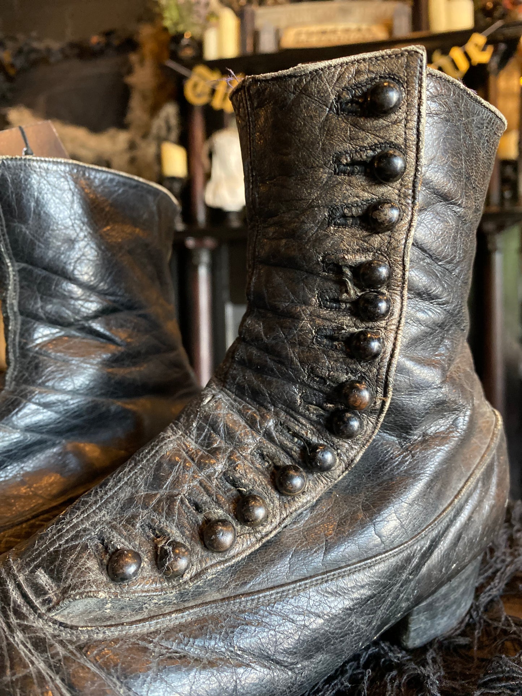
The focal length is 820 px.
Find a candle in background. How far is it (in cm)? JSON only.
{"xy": [228, 33], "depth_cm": 101.6}
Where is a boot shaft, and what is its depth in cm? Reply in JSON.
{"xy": [358, 223], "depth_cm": 32.6}
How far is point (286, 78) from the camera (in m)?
0.33
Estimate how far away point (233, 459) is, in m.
0.33
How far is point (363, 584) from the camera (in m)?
0.33
